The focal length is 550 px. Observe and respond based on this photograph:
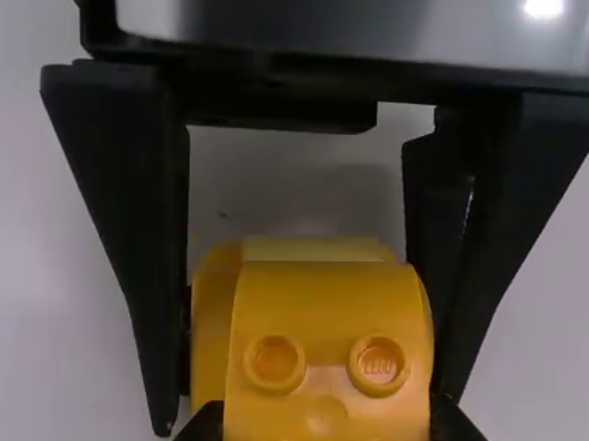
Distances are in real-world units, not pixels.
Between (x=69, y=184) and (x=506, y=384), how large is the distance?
14.1cm

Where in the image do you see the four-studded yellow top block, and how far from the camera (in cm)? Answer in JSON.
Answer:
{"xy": [326, 372], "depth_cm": 8.5}

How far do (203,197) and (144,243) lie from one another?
0.069 metres

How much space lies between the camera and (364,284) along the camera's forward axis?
0.094 meters

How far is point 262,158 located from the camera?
0.180 metres

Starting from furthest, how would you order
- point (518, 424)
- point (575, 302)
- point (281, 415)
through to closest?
point (575, 302) → point (518, 424) → point (281, 415)

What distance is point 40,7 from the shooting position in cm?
19.8

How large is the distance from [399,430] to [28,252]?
4.65 inches

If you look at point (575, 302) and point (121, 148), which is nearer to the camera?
point (121, 148)

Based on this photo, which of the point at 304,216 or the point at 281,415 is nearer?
the point at 281,415

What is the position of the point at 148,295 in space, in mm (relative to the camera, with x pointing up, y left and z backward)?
(-15, 28, -107)

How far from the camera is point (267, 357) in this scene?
0.087m

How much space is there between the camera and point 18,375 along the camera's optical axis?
0.140 metres

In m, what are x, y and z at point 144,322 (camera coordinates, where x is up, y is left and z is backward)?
(-0.020, 0.030, -0.110)

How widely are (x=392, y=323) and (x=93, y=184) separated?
2.23 inches

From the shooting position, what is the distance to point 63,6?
200mm

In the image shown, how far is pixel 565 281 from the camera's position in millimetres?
173

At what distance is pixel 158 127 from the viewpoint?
0.308ft
